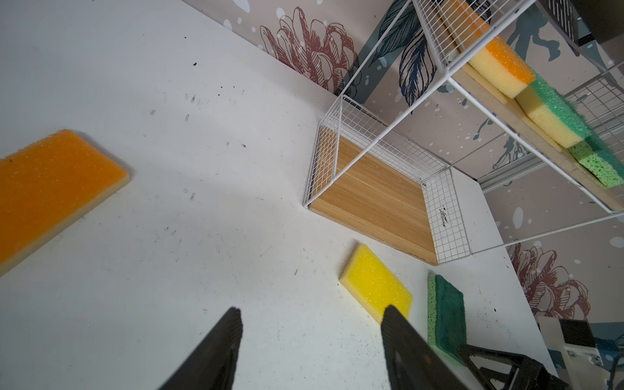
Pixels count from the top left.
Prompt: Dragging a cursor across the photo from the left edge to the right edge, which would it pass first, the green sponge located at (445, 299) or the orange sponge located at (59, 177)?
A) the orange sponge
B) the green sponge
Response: A

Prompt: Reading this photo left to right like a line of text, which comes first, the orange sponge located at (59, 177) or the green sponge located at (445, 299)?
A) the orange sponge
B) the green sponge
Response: A

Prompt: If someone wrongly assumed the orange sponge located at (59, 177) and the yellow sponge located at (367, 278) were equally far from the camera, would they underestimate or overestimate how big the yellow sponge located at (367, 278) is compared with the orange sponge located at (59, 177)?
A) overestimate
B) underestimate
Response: B

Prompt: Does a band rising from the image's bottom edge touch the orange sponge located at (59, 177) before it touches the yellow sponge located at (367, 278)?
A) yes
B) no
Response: B

